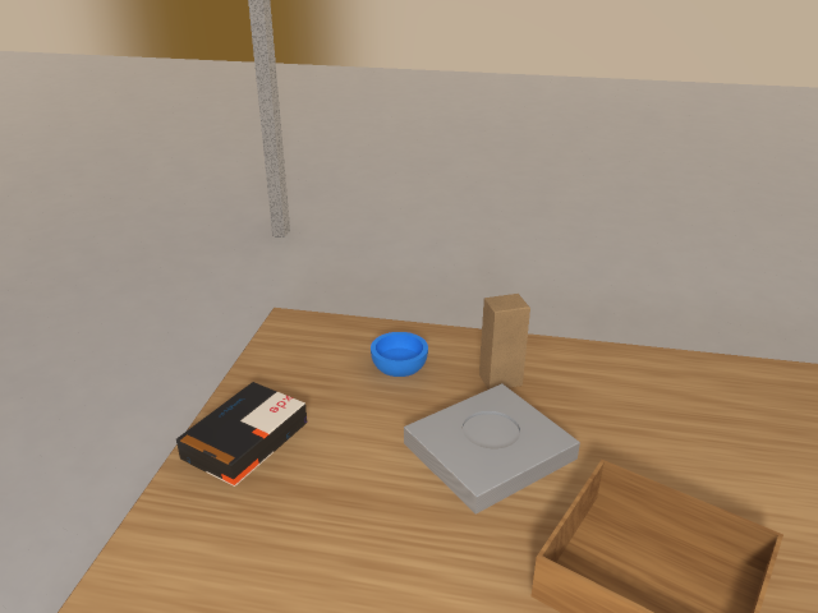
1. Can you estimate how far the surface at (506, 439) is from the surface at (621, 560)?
11.7 cm.
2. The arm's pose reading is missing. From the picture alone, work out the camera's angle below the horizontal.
30°.
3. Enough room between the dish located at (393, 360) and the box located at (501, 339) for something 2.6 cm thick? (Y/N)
Y.
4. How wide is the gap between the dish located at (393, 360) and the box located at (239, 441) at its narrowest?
8.4 cm.
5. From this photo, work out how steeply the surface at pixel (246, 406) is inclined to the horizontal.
0°.
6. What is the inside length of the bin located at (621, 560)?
10.7 cm.
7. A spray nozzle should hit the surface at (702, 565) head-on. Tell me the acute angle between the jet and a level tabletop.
90°.
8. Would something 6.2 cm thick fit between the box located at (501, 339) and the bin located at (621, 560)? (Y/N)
Y.
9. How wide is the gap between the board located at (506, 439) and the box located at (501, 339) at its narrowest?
1.2 cm.
